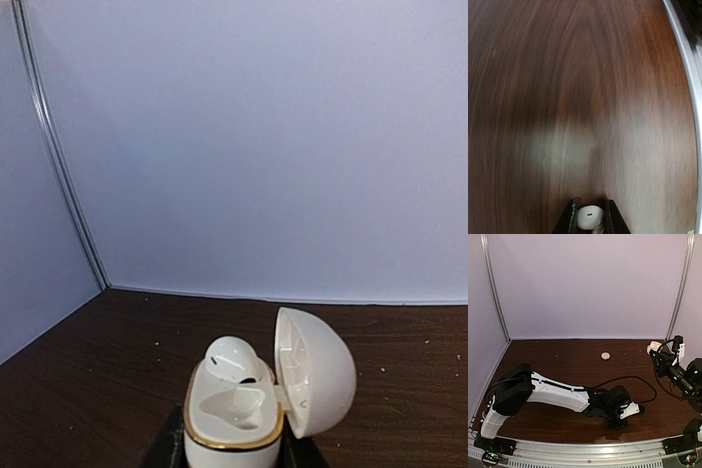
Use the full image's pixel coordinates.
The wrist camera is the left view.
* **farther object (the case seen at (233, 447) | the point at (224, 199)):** The point at (224, 199).
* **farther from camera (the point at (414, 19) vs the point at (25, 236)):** The point at (25, 236).
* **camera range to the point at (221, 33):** 54.4 cm.
